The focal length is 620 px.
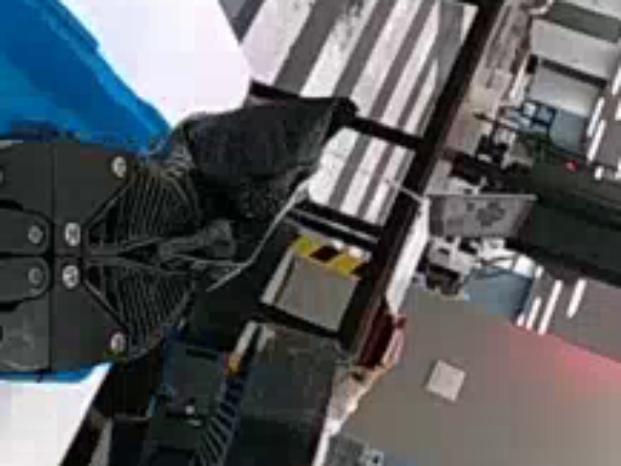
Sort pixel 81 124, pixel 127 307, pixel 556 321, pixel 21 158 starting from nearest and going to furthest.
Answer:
pixel 21 158 → pixel 127 307 → pixel 81 124 → pixel 556 321

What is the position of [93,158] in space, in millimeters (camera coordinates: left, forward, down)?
(57, 175, -20)

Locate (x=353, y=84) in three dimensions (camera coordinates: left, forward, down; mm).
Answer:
(-277, 3881, -924)

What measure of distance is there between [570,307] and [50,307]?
7587 mm

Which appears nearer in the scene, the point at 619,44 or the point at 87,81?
the point at 87,81

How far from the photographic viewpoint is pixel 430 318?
268.0cm

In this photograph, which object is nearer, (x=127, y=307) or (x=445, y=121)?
(x=127, y=307)

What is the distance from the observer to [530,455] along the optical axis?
7.921 ft

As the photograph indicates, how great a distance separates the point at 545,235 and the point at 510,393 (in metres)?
0.980

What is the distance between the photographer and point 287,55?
9.457 feet

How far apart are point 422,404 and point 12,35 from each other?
2.401 meters

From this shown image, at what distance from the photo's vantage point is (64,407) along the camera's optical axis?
2.340 feet

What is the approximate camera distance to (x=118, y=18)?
578mm

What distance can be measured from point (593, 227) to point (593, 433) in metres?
1.079

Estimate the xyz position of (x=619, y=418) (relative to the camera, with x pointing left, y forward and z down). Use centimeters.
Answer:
(-124.8, 234.0, 75.4)

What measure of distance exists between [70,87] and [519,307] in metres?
8.849

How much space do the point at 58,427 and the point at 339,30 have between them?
9.626ft

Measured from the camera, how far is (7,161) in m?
0.151

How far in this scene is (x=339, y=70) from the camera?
11.578 ft

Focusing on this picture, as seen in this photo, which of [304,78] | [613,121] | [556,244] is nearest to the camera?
[556,244]

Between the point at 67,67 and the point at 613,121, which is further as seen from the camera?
the point at 613,121

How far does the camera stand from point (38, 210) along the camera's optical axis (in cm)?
15.9

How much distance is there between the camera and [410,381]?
261.7 centimetres
